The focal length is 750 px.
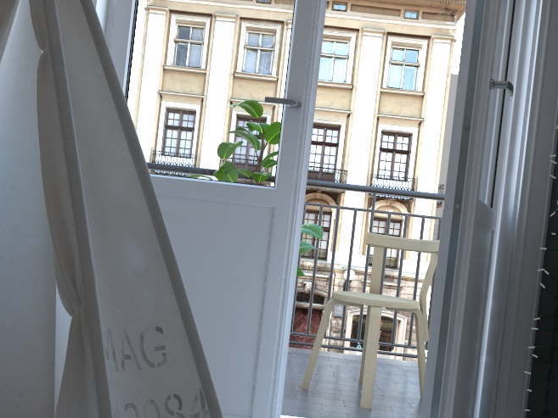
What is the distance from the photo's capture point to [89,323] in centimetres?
123

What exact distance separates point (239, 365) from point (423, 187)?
897 inches

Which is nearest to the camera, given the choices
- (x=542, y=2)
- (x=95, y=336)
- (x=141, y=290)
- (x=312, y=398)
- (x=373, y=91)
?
(x=95, y=336)

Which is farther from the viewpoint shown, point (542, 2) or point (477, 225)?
point (542, 2)

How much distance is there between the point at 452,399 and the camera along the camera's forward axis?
5.61ft

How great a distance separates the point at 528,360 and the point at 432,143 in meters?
23.0

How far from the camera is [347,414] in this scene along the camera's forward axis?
288 cm

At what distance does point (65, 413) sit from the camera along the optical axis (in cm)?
127

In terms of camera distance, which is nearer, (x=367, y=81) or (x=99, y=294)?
(x=99, y=294)

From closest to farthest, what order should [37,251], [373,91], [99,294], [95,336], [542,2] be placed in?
[95,336] < [99,294] < [37,251] < [542,2] < [373,91]

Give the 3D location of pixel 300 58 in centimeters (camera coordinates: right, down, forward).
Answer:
(6, -46, 232)

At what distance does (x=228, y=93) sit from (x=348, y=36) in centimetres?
2319

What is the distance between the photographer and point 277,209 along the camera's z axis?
2.30 m

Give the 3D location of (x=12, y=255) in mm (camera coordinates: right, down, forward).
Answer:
(-645, 113, 1807)

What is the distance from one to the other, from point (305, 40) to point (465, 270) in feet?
3.10

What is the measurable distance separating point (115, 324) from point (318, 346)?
197cm

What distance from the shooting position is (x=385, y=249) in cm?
436

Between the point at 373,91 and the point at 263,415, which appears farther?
the point at 373,91

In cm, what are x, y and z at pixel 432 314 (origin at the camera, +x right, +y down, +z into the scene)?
(36, 25, 177)

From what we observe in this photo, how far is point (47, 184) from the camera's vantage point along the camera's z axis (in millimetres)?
1322

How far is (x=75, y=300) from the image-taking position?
1.26 m

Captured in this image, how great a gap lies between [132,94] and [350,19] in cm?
2334

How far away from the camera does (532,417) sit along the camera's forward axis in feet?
6.71
